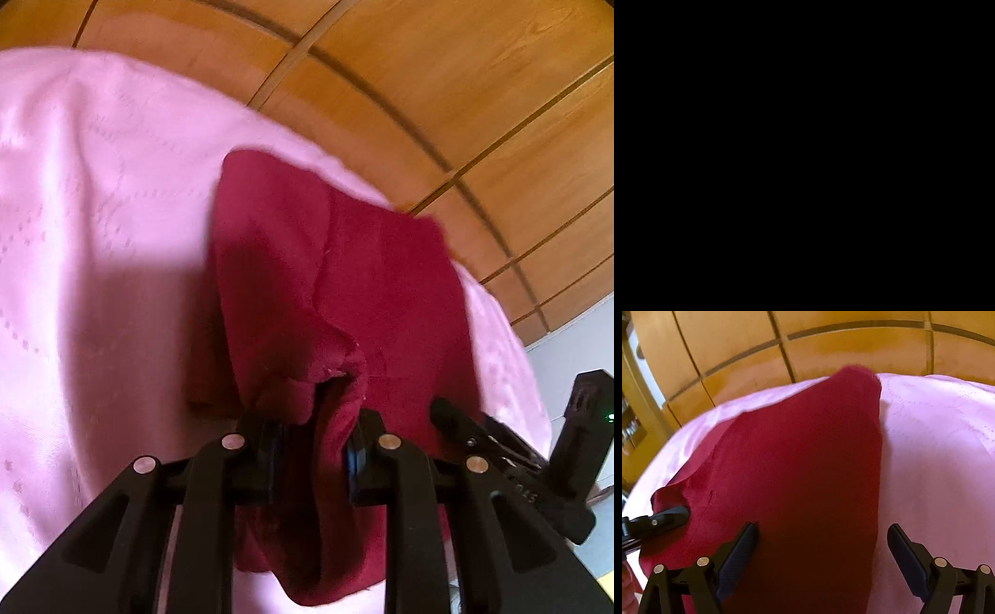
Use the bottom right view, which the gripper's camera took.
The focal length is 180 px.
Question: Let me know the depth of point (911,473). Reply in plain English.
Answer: Depth: 0.156 m.

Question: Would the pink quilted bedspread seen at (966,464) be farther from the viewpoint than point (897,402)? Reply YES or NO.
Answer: NO

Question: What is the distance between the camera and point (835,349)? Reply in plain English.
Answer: Roughly 0.420 m from the viewpoint.

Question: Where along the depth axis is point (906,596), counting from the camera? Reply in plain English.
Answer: About 0.084 m.

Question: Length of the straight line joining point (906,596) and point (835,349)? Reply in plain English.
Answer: Somewhere around 0.528 m.

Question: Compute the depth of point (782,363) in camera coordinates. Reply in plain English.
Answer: Roughly 0.494 m from the viewpoint.

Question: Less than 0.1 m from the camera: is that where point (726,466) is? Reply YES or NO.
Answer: NO

